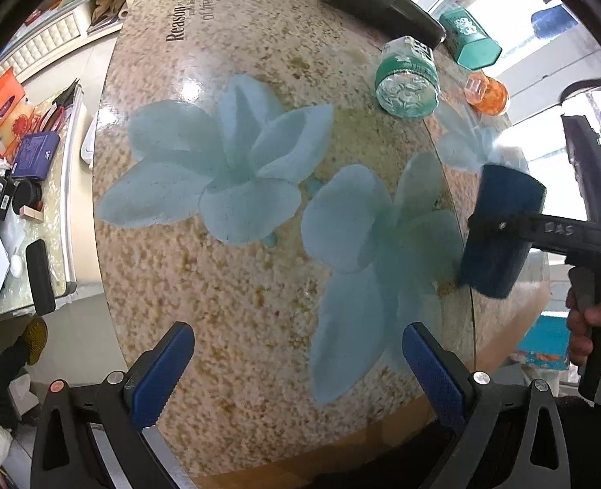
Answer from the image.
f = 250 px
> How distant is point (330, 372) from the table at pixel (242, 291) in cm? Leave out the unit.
9.3
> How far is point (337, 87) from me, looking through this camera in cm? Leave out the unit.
20.9
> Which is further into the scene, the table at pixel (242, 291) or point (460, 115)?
point (460, 115)
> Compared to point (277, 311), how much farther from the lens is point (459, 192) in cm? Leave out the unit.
6.6
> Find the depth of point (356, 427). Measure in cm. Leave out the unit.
17.6
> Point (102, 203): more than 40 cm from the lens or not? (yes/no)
No.
